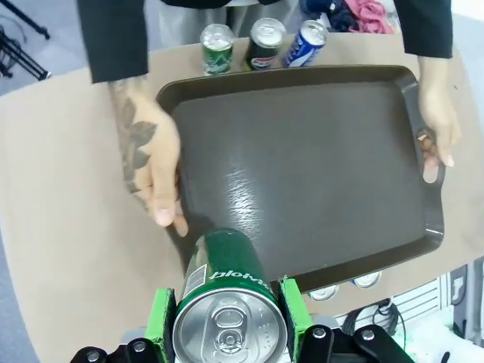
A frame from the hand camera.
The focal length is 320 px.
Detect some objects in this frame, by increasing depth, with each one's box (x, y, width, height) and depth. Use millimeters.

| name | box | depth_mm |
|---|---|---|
| black soda can | [243, 18, 43, 53] | 452 |
| blue soda can | [282, 20, 45, 48] | 467 |

